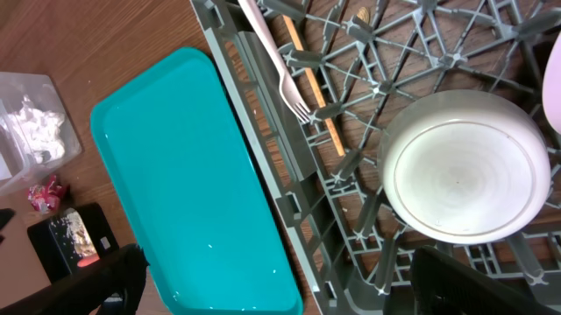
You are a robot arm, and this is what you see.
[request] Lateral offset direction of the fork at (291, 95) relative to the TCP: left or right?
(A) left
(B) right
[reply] B
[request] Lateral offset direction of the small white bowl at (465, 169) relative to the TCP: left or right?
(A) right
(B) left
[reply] A
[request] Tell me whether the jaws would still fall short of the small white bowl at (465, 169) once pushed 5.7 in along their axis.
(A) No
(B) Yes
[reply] A
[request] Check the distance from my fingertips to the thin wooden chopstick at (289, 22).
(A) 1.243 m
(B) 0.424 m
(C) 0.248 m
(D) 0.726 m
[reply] C
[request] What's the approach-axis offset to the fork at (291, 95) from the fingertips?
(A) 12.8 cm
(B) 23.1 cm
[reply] B
